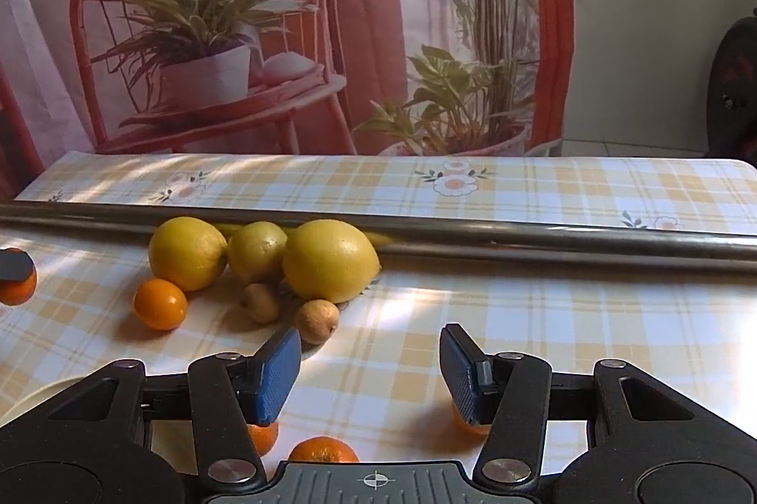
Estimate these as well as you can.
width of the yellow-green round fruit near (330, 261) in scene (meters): 0.062
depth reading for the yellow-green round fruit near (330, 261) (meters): 0.285
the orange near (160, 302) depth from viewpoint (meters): 0.294
